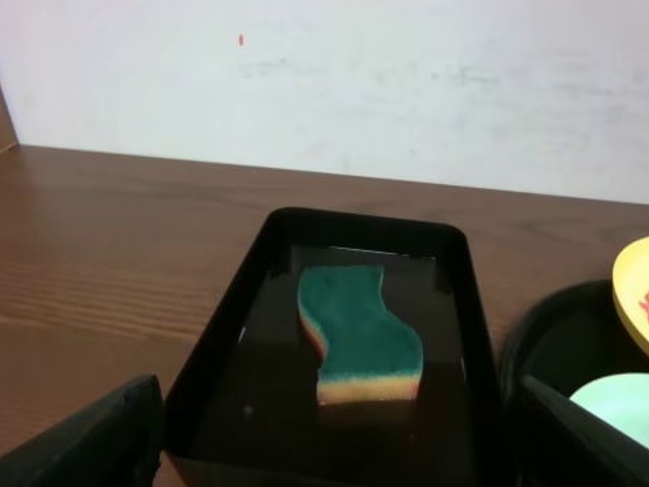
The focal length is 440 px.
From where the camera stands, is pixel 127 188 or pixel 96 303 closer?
pixel 96 303

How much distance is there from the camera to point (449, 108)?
53.2 centimetres

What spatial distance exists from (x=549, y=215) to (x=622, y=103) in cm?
15.5

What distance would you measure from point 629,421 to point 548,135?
37.4cm

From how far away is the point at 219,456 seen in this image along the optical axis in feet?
0.838

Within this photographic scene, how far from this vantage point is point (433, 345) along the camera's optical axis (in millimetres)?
335

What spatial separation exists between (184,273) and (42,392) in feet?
0.484

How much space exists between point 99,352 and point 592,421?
13.03 inches

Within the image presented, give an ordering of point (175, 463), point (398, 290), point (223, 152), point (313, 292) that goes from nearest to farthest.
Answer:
point (175, 463)
point (313, 292)
point (398, 290)
point (223, 152)

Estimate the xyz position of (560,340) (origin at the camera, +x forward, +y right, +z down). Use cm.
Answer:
(34.1, 18.8, 7.7)

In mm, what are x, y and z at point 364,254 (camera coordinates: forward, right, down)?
(435, 40, 11)

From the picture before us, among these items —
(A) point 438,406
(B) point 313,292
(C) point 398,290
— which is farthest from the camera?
(C) point 398,290

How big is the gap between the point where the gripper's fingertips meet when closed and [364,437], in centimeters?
19.4

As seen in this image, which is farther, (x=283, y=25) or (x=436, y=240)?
(x=283, y=25)

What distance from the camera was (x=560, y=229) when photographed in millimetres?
505

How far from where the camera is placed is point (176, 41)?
540mm

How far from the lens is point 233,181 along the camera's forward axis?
583mm

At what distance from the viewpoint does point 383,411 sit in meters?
0.284

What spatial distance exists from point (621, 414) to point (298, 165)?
453mm

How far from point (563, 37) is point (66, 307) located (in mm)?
564

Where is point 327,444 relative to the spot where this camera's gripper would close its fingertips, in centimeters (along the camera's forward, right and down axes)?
(16.9, 0.0, 8.7)

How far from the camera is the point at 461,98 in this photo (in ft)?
1.716

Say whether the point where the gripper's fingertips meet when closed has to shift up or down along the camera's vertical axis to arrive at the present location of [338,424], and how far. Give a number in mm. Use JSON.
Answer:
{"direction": "down", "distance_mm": 80}

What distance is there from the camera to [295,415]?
0.280 meters

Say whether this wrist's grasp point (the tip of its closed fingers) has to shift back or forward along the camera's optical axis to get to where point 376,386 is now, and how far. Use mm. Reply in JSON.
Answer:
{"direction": "forward", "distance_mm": 187}

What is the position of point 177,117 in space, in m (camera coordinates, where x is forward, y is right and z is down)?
(0.594, -0.196, -0.170)

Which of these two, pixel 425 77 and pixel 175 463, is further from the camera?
pixel 425 77
